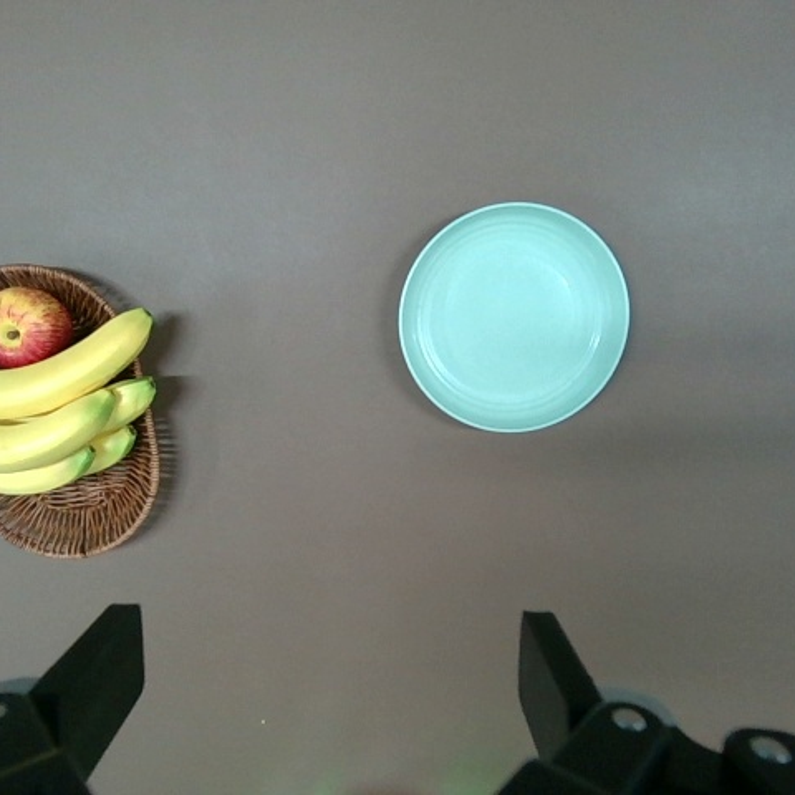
### Comparing the apple with the plate located at <512, 322>, which is smaller in real life?
The apple.

### Given the apple, is the plate located at <512, 322> left or right of it in the image?
Right.

### Direction check: does moving the basket located at <78, 520> to the plate located at <512, 322> mean going left or right in the image?
Right.

### can you tell me if the apple is down or up from the basket located at <78, 520> in the picture?
Up.

### With respect to the image's vertical axis, is the basket located at <78, 520> displaced down or up from the plate located at <512, 322>?
Down.

